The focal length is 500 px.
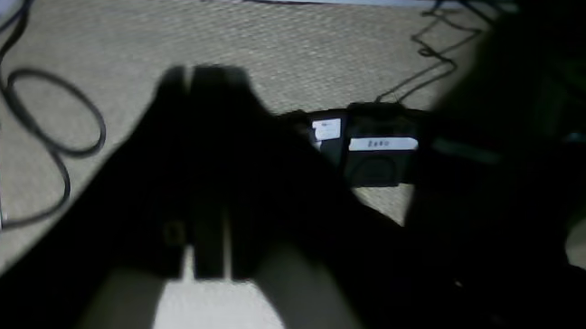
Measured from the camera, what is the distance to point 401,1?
63.3 centimetres

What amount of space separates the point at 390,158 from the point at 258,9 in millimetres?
291

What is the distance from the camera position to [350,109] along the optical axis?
726mm

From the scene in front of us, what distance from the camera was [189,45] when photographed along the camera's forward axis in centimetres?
63.8

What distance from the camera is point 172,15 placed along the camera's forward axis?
616mm

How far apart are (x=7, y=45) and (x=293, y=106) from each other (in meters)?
0.390

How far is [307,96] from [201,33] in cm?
17.5

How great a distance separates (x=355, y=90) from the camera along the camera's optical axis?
729 millimetres

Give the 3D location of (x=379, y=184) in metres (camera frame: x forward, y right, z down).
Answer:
(0.771, 0.125, 0.029)

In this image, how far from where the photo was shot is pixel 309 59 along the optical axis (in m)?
0.689

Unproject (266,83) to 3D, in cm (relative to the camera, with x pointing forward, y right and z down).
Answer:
(68.9, -3.9, -11.3)

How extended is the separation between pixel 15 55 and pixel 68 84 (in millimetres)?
74

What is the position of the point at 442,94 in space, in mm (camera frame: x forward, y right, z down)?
(766, 216, -104)

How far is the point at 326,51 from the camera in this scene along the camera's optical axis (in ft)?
2.265

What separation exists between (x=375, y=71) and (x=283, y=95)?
135 mm

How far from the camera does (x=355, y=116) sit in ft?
2.362

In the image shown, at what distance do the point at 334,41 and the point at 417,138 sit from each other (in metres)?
0.190

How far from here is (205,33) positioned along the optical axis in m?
0.637
